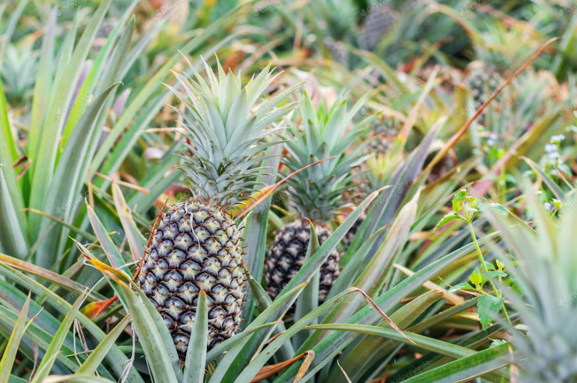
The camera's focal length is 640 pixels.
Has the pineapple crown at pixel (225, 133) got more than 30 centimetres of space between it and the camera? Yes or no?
Yes
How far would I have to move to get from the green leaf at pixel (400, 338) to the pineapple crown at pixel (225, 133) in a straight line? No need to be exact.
28 centimetres
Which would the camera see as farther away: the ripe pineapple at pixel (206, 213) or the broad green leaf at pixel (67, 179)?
The broad green leaf
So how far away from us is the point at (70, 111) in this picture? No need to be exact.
93 centimetres
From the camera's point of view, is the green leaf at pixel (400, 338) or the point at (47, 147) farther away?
The point at (47, 147)
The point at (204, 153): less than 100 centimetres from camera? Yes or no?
Yes
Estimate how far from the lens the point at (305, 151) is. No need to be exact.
80 centimetres
